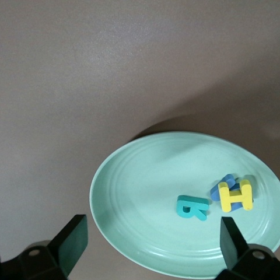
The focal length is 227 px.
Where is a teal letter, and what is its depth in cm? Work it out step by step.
Position in the image: (192, 207)
Endpoints: (176, 205), (207, 210)
Size in the image = √((207 − 176)² + (210 − 205)²) = 31 px
Physical size ≈ 3.3 cm
Distance from the camera = focal length × physical size / size in the image = 227 × 3.3 / 31 = 24.2 cm
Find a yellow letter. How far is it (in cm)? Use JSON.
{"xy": [236, 195], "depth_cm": 21.2}
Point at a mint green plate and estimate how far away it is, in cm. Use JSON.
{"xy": [149, 192], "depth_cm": 24.9}
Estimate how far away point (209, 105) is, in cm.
19.6
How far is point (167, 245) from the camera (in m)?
0.282
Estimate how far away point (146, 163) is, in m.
0.230
